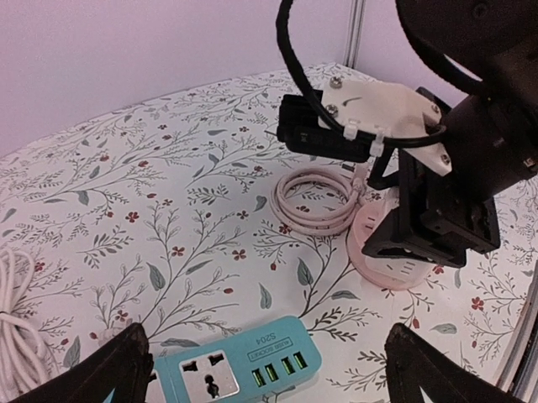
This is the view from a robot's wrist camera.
From the hand's current position, the plug at <208, 375> is to the left.
The separation between the fingertips and the turquoise power strip measures 10.2 cm.
The along-axis distance from the fingertips to the plug at <208, 375> works out to 3.7 cm.
